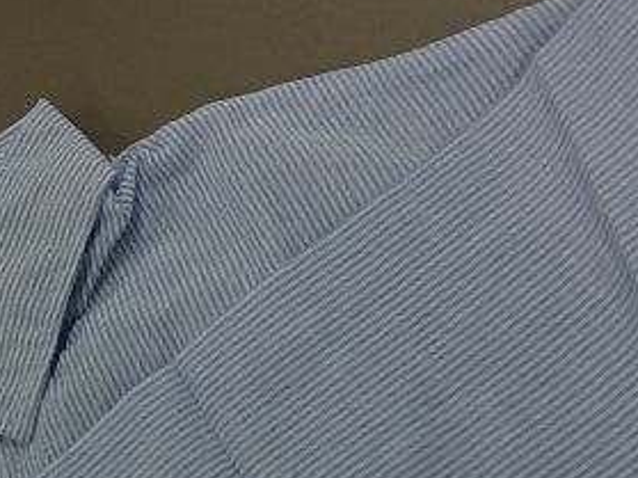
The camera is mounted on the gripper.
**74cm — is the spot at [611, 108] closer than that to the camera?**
yes

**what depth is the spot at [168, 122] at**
about 37.3cm

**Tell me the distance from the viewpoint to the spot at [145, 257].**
about 35.8cm

